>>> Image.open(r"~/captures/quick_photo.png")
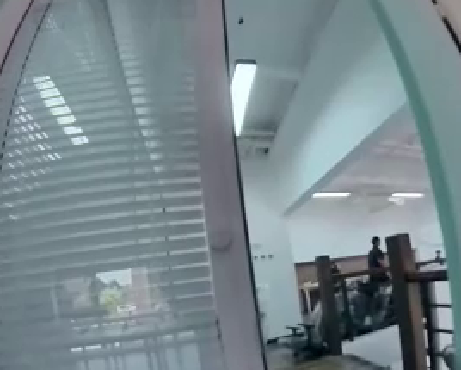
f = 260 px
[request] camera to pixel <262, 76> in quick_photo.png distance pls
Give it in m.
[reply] 3.18
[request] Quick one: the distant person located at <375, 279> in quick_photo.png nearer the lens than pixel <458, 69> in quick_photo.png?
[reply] No
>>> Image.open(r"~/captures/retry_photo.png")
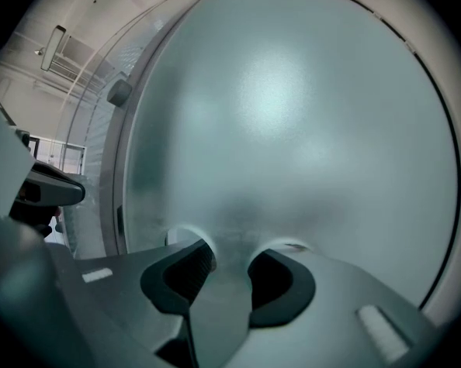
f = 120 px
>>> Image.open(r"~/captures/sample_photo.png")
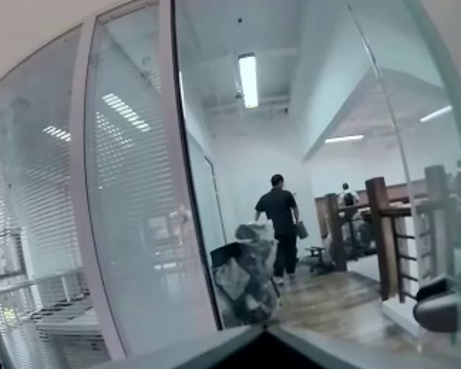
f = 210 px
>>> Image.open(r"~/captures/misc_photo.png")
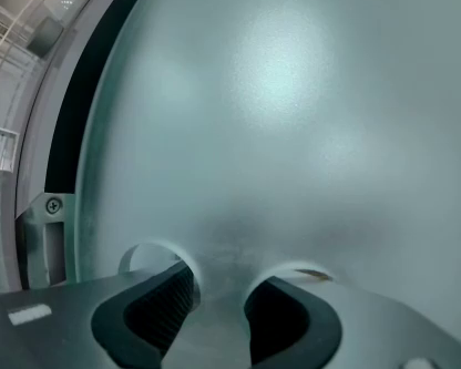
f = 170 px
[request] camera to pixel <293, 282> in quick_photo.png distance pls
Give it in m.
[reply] 3.64
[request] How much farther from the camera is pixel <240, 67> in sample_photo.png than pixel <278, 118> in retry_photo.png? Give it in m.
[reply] 2.37
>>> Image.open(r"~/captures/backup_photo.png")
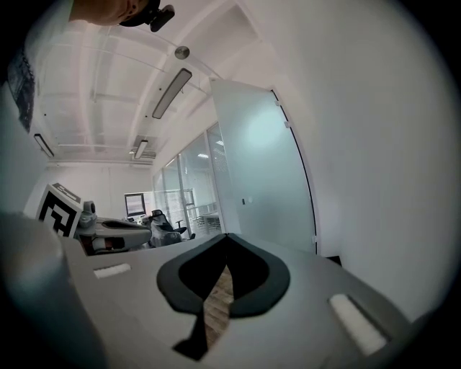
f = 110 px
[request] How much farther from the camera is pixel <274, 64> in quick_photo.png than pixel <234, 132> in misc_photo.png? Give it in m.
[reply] 2.91
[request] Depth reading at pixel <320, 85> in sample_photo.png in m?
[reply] 2.56
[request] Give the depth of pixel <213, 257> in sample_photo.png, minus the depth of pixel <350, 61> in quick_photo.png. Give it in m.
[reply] -0.44
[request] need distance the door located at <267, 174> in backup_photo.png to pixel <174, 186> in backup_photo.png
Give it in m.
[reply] 2.45
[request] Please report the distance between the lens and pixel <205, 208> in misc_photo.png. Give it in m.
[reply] 0.11
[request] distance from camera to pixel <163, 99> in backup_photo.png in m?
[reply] 1.34
